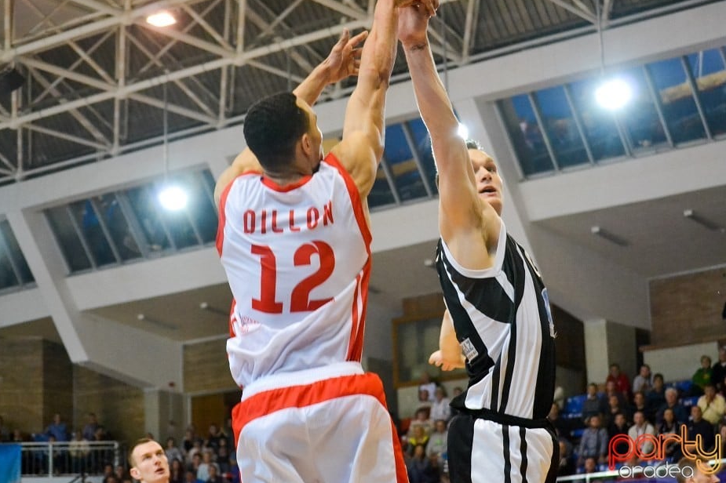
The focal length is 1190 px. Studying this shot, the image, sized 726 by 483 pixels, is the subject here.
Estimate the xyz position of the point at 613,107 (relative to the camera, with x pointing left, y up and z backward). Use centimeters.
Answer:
(-385, 206, -1823)

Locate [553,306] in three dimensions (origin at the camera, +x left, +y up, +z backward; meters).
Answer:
(-4.21, -1.43, -26.14)

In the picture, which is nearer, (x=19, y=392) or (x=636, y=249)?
(x=636, y=249)

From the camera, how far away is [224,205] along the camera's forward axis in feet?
15.3

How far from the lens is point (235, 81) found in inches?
994

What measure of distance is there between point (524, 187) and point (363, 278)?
1887 cm

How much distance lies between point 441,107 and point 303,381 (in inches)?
57.3

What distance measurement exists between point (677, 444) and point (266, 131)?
1509 centimetres

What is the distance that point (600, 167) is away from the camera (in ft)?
73.5

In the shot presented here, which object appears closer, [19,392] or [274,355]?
[274,355]

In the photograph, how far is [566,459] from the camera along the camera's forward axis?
753 inches

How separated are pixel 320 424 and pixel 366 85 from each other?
1.40 metres

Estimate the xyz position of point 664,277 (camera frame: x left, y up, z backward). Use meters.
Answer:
(-6.94, -0.82, -27.32)

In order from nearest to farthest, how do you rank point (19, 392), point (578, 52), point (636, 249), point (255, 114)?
point (255, 114)
point (578, 52)
point (636, 249)
point (19, 392)

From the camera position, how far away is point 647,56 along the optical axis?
20656 mm

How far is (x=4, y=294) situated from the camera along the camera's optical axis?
30.5 meters

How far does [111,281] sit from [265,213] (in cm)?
2478

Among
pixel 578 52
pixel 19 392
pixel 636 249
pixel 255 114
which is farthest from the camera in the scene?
pixel 19 392

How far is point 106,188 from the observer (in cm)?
2719

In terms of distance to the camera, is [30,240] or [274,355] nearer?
[274,355]

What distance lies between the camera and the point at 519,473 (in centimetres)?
488

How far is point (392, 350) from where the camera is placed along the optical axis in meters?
29.7

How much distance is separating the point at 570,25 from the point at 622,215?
3.80m
